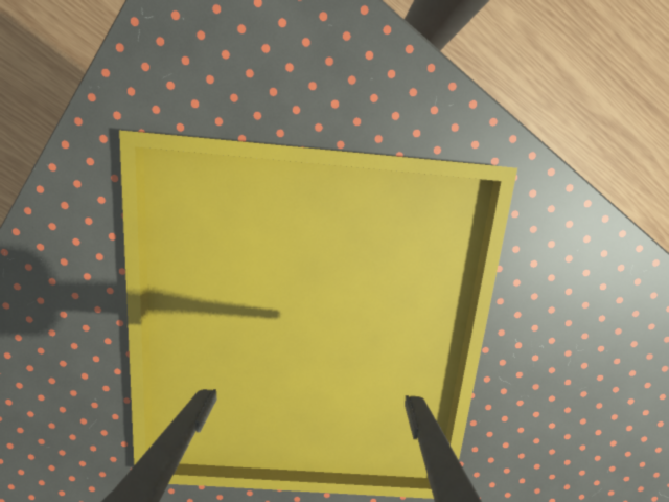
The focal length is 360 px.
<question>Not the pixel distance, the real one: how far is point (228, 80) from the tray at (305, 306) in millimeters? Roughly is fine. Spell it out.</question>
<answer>one hundred thirty-seven millimetres</answer>
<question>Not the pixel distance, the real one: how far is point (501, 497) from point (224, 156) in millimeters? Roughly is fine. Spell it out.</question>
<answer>three hundred six millimetres</answer>
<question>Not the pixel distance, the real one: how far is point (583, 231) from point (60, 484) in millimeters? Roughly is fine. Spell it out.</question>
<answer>three hundred ninety-two millimetres</answer>
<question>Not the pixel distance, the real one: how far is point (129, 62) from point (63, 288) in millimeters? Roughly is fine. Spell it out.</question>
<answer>one hundred forty millimetres</answer>
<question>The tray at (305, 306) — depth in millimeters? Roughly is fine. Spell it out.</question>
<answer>two hundred twenty-three millimetres</answer>
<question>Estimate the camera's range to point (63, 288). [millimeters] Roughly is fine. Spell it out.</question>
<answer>two hundred twenty millimetres</answer>
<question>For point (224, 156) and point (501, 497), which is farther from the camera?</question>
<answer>point (501, 497)</answer>
